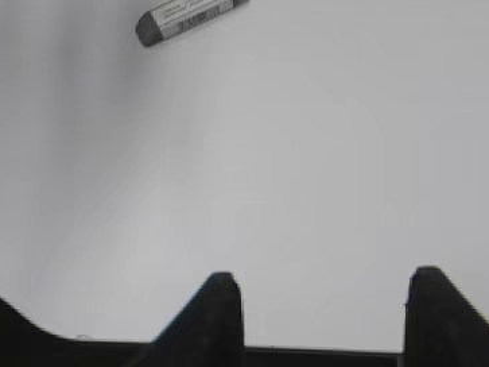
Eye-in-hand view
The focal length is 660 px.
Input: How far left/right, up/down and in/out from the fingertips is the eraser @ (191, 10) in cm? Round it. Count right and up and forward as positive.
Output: (-7, +1, +28)
